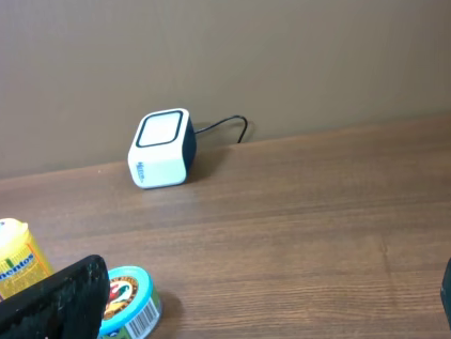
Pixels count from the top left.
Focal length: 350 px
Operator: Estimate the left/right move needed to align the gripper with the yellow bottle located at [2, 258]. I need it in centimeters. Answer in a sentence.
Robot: Compared with the fingertips, the yellow bottle located at [2, 258] sits off to the side by 25.4 centimeters left.
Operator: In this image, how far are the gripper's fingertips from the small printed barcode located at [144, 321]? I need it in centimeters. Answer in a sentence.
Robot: From the fingertips, the distance to the small printed barcode located at [144, 321] comes to 25.9 centimeters.
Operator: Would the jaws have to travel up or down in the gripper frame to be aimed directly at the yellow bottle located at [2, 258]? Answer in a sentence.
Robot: To aim directly at the yellow bottle located at [2, 258], the end effector must shift, in its own frame, down.
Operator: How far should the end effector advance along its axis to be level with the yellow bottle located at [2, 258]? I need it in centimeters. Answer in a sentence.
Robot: The axial distance from the jaws to the yellow bottle located at [2, 258] is 17.2 centimeters.
